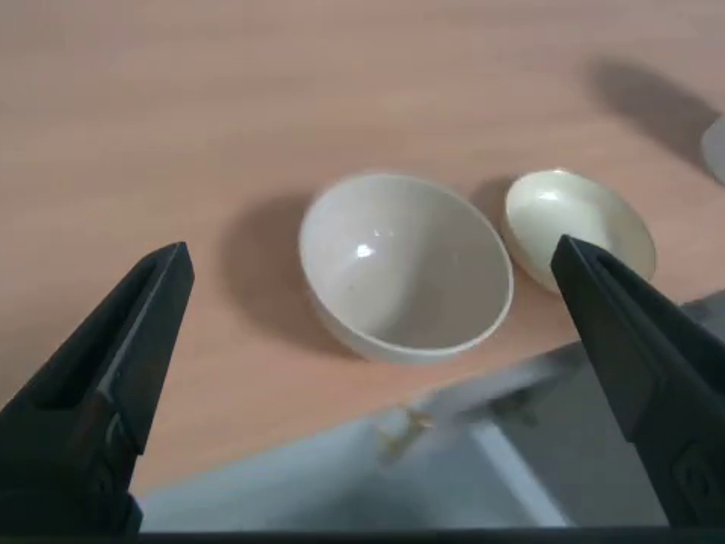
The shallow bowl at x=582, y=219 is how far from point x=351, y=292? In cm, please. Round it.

They're about 26 centimetres apart.

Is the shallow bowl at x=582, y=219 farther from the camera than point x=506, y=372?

yep

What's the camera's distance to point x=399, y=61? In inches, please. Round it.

Close to 22 inches.

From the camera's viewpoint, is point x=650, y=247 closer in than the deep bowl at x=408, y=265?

nope

